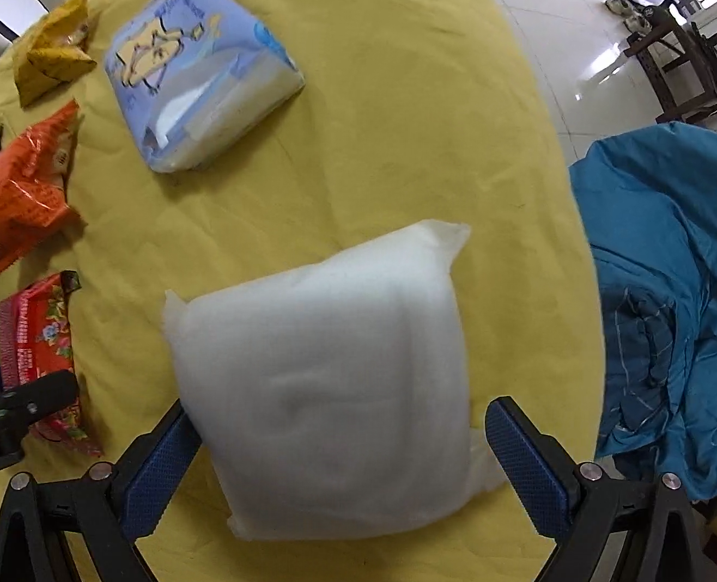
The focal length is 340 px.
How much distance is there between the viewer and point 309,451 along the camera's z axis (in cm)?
9.4

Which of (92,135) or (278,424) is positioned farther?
(92,135)

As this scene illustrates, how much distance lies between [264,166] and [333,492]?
122 mm

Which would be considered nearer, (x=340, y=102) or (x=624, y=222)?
(x=340, y=102)

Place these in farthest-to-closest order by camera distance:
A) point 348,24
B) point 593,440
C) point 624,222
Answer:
point 624,222 > point 593,440 > point 348,24

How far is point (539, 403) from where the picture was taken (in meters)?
0.122

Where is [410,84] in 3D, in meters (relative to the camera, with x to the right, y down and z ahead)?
(0.021, -0.083, 0.115)

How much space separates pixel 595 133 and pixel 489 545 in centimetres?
129.5

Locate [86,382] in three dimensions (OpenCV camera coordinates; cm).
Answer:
(-13.4, 4.4, 12.1)

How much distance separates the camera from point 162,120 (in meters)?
0.109

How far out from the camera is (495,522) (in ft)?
0.416

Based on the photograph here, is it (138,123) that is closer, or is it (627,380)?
(138,123)

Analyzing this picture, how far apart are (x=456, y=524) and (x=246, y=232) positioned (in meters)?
0.163

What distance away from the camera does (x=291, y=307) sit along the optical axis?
9.0 centimetres

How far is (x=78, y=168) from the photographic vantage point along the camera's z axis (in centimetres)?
12.0

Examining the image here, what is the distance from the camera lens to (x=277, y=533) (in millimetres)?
103

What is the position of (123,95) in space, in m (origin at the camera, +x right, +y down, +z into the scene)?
(-0.111, -0.095, 0.110)

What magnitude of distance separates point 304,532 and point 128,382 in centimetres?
10.0

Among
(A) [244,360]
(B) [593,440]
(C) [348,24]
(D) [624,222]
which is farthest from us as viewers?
(D) [624,222]

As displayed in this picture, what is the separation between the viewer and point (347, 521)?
0.330 ft

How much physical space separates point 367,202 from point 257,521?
128 mm

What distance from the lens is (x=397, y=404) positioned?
9.3 centimetres

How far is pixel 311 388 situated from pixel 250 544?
0.382 feet
